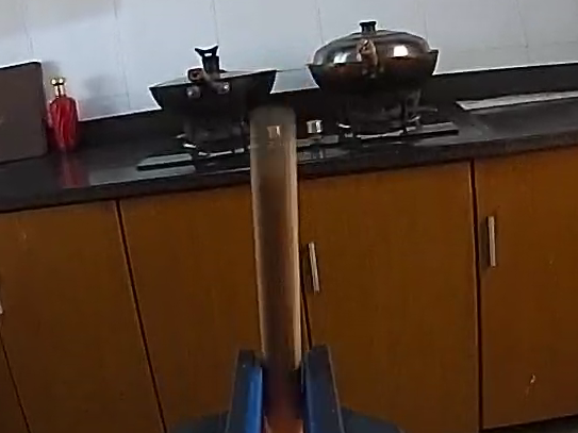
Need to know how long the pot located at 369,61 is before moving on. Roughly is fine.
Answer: Approx. 0.3 meters
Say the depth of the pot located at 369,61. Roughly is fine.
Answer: Approx. 1.5 meters
